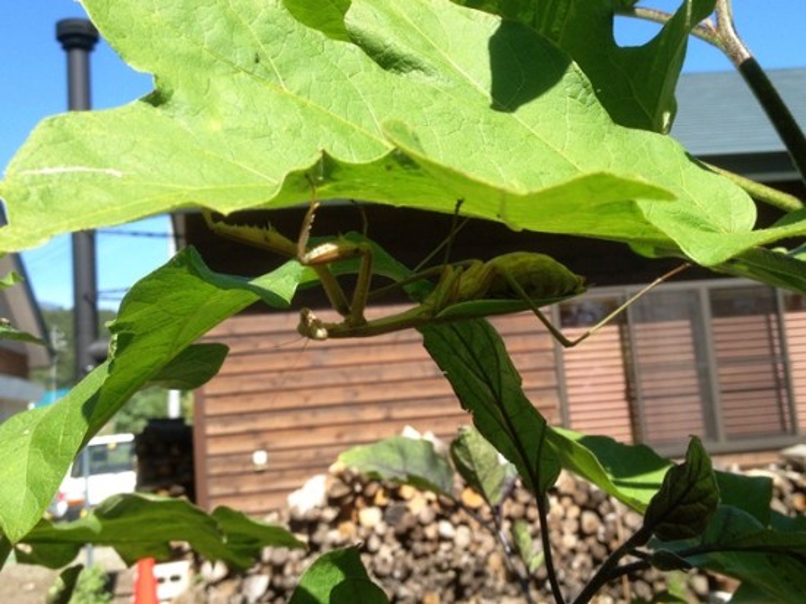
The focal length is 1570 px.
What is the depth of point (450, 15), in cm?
39.4
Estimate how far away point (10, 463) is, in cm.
42.7
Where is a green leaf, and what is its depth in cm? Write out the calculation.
Position in the image: (156, 534)
Endpoints: (24, 540), (290, 534)
Apparent size = √((290 − 24)² + (540 − 534)²) = 266 px
Actual size ≈ 11.3 cm
Depth = focal length × actual size / apparent size = 1570 × 11.3 / 266 = 66.7 cm
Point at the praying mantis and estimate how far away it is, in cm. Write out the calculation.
Position in the image: (446, 293)
Endpoints: (208, 223), (679, 271)
Apparent size = √((679 − 208)² + (271 − 223)²) = 473 px
Actual size ≈ 12.9 cm
Depth = focal length × actual size / apparent size = 1570 × 12.9 / 473 = 42.8 cm
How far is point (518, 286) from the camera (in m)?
0.42
